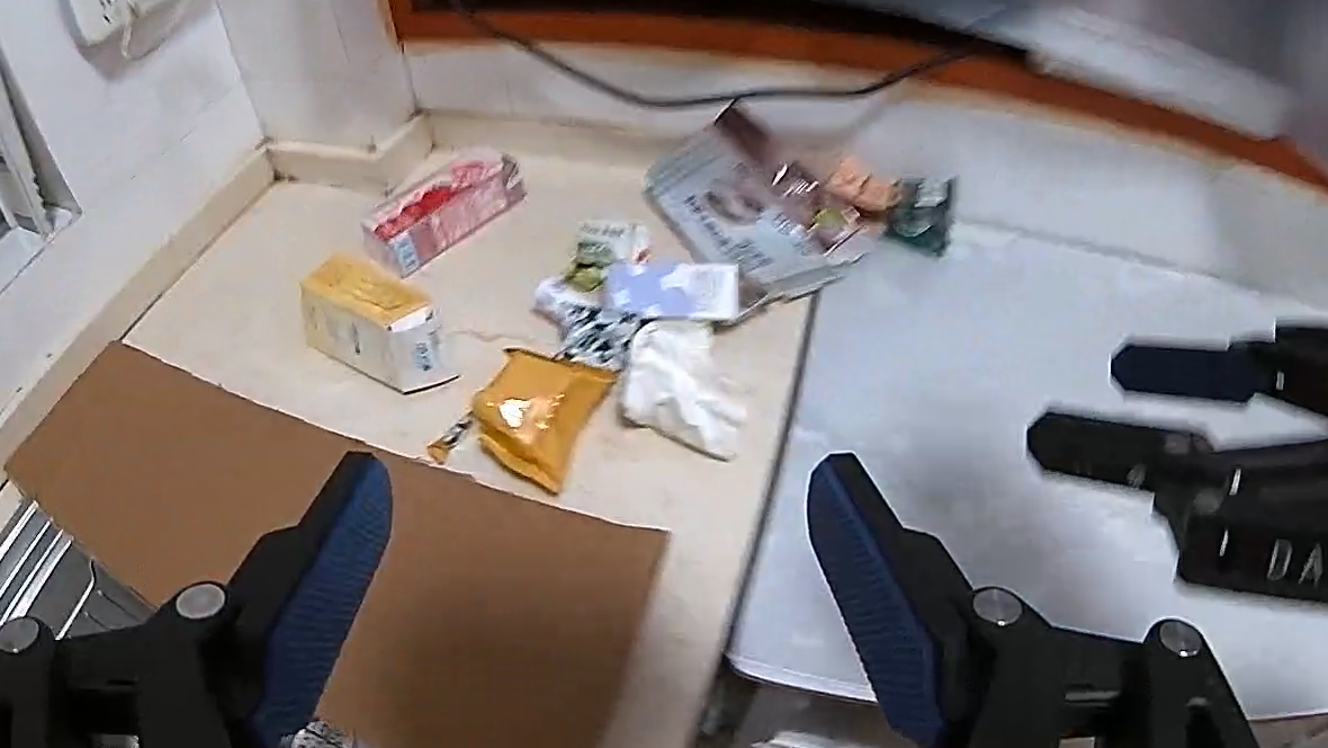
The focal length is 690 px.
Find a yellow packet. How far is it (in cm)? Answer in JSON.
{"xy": [537, 415], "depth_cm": 36.6}
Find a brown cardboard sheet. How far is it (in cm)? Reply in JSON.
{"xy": [482, 612], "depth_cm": 31.4}
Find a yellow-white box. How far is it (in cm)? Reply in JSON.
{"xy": [374, 321], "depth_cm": 41.6}
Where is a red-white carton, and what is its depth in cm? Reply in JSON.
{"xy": [443, 212], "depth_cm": 53.0}
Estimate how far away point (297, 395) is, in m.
0.442
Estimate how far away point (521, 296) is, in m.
0.495
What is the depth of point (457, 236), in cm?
54.6
